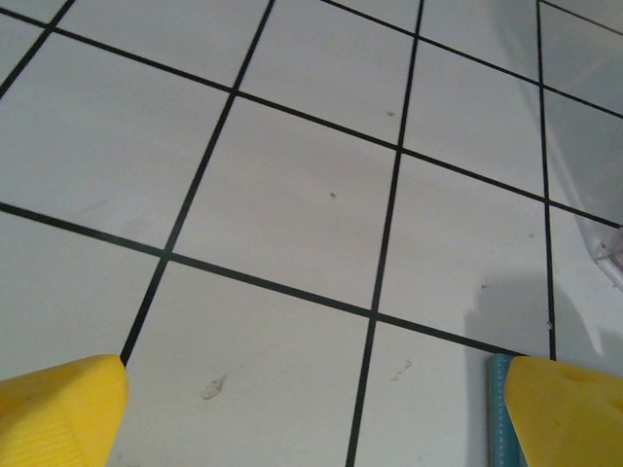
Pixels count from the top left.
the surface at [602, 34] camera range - 13 inches
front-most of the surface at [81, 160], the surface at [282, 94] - The surface at [81, 160]
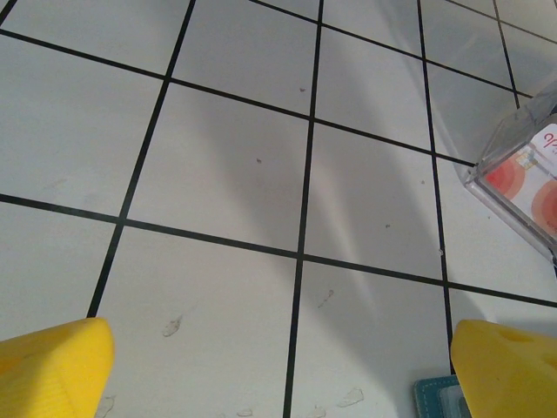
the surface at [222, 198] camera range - 8 inches
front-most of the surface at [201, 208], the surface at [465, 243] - The surface at [201, 208]
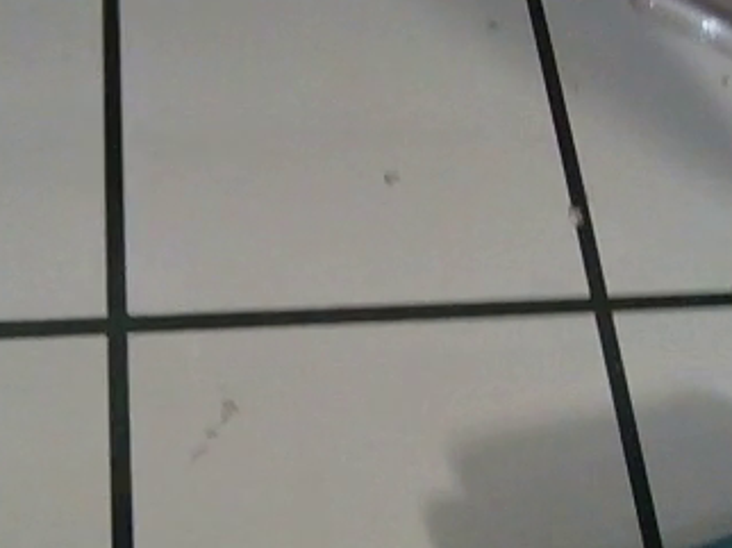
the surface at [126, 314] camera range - 7 inches
